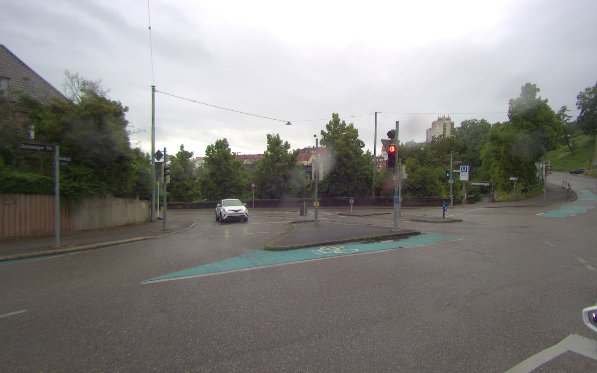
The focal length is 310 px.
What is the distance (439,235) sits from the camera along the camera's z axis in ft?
33.5

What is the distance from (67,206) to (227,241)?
835cm

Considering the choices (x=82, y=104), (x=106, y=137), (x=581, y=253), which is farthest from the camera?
(x=106, y=137)

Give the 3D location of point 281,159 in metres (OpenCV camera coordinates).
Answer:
(-2.39, -3.49, 38.56)

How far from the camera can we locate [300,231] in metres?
11.3

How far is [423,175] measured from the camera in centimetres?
2942

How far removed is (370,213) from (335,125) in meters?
17.9

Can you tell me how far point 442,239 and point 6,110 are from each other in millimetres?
24274

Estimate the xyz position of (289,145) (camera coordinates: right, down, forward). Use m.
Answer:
(-1.52, -5.73, 41.57)

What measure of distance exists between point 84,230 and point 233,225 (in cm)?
653

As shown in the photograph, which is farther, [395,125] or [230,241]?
[395,125]

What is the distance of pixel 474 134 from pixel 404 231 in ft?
269

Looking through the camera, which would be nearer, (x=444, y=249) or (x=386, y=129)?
(x=444, y=249)

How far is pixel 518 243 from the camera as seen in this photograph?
859 centimetres

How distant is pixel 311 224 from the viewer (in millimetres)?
14815

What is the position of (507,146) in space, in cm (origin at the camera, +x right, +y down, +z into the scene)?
(2154, -424, 3189)

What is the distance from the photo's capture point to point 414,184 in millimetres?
29412

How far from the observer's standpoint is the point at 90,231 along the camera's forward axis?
12918 mm

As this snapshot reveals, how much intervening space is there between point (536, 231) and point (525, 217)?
5381 millimetres

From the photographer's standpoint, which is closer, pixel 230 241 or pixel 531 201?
pixel 230 241

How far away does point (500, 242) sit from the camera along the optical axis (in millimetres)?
8799

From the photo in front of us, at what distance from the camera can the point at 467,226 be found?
12493 mm

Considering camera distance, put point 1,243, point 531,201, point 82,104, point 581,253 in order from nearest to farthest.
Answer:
point 581,253
point 1,243
point 82,104
point 531,201
